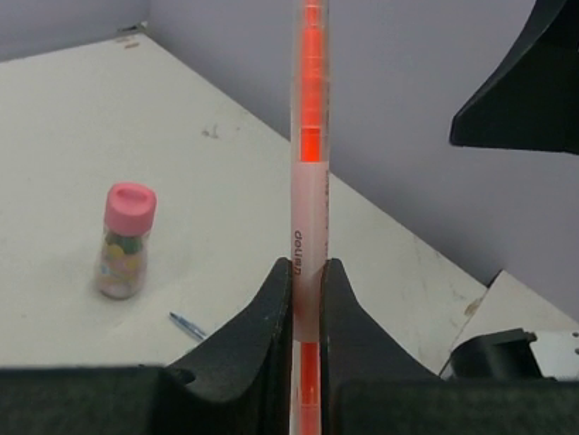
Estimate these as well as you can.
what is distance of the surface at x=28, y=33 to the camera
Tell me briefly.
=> It's about 0.831 metres away.
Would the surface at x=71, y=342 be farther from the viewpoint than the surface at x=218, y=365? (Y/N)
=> Y
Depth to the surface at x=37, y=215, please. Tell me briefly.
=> I'd say 0.613 metres.
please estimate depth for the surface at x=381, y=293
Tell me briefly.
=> Maybe 0.680 metres.
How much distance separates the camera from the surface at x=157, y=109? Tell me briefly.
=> It's roughly 0.811 metres from the lens.
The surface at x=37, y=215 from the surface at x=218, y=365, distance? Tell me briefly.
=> Straight line: 0.591 metres.
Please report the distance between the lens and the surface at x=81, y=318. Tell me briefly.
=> That's 0.539 metres.
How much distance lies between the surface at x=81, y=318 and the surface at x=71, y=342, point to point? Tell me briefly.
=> I'd say 0.027 metres.
